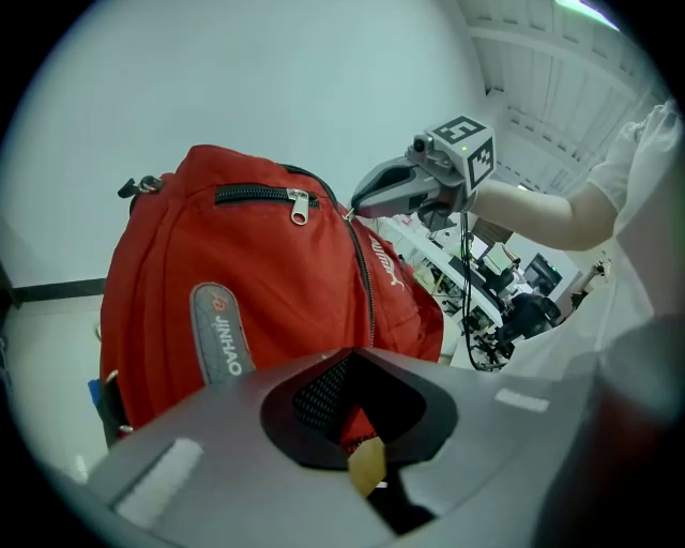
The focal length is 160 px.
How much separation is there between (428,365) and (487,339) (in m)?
2.891

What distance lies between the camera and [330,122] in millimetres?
623

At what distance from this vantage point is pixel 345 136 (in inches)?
28.23

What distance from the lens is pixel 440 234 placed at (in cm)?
164.2

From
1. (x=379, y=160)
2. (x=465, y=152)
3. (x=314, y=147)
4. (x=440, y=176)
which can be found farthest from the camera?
(x=379, y=160)

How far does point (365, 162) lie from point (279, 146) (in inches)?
21.37

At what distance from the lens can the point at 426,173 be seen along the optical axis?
0.166 m

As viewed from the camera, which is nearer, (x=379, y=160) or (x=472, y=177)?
(x=472, y=177)

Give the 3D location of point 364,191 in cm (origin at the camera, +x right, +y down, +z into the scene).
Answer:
(2.4, -9.9, 18.4)

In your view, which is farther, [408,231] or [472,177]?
[408,231]

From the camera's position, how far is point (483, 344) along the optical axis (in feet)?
6.113

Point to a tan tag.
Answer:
(366, 470)

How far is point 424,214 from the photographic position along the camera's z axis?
8.35 inches

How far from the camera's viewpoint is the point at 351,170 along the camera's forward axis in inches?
35.55

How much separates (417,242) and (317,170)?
70.0 cm

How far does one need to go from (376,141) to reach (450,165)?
96.8cm

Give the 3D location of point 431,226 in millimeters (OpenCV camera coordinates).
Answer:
(132, -70, 223)

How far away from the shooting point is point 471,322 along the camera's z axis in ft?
6.790
